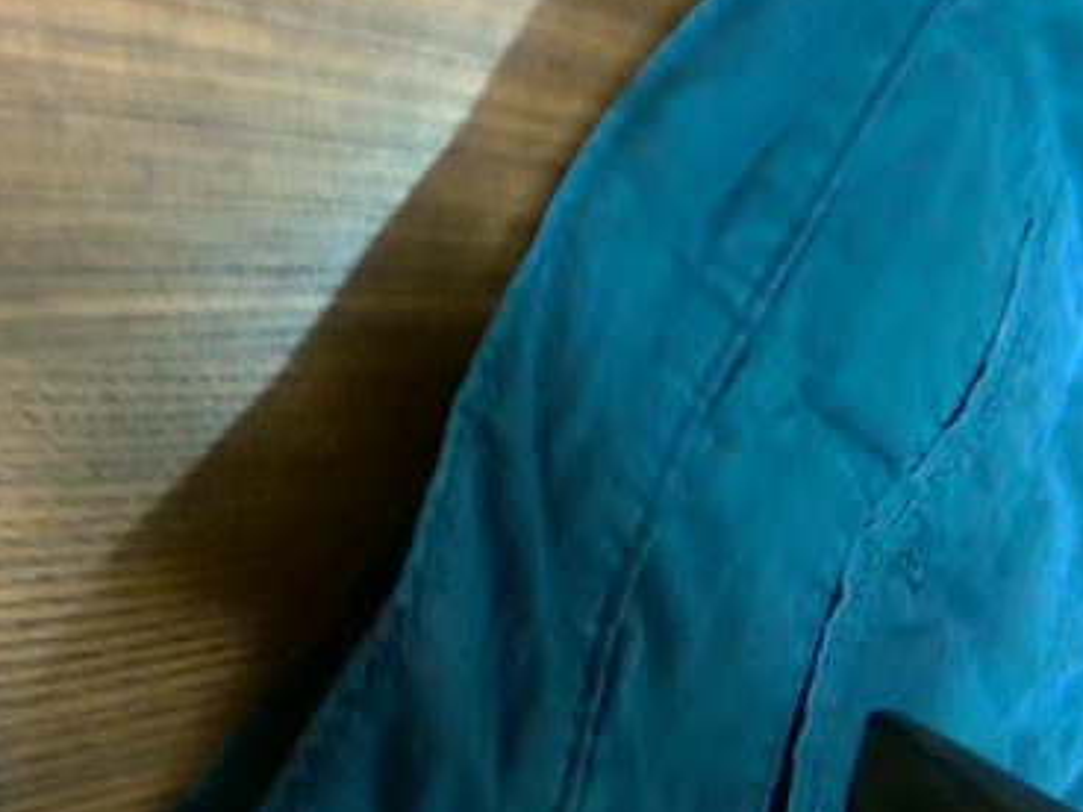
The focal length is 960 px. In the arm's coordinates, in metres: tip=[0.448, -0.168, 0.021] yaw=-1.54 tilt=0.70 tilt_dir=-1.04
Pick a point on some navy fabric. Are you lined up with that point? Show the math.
Navy fabric: pixel (872, 433)
Where the gripper would land if it went straight down: (245, 650)
Gap right in the image ~ 0.135 m
Gap up in the image ~ 0.018 m
Image right, in the arm's axes = (cos(yaw), sin(yaw)) = (cos(-1.54), sin(-1.54)) = (0.031, -1.000)
Image up, in the arm's axes = (-sin(yaw), cos(yaw)) = (1.000, 0.031)
Move = gap right * image right + gap up * image up = 0.135 * (0.031, -1.000) + 0.018 * (1.000, 0.031) = (0.022, -0.134) m
Target = tip + move = (0.448, -0.168) + (0.022, -0.134) = (0.470, -0.302) m
Distance to move = sqrt(0.022**2 + (-0.134)**2) = 0.136 m
Lined up (within 0.02 m)? 0.136 >= 0.02, so no
